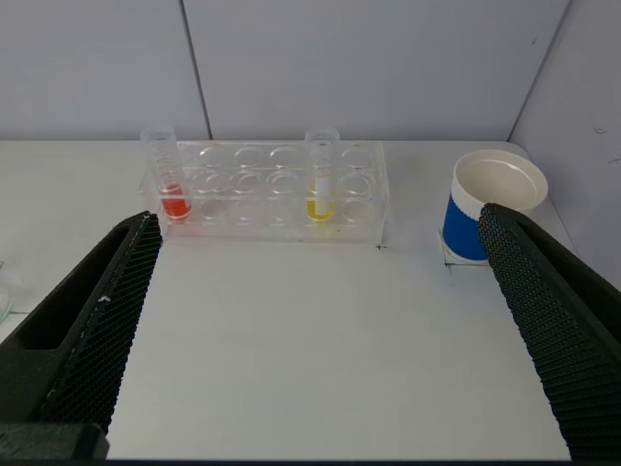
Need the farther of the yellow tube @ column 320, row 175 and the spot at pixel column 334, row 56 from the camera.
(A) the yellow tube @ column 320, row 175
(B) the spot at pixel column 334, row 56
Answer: B
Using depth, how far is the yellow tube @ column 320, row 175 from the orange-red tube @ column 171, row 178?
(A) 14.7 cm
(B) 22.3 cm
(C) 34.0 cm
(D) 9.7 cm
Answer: A
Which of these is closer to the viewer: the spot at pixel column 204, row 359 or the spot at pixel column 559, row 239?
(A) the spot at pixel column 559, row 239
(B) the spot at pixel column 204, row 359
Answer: B
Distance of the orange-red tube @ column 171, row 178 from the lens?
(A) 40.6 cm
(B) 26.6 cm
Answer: A
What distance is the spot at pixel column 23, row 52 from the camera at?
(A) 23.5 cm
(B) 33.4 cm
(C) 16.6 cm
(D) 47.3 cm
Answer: D
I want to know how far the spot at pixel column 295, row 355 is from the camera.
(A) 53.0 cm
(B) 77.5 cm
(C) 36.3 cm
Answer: C
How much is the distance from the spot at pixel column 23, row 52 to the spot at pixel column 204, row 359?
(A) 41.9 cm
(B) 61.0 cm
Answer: A
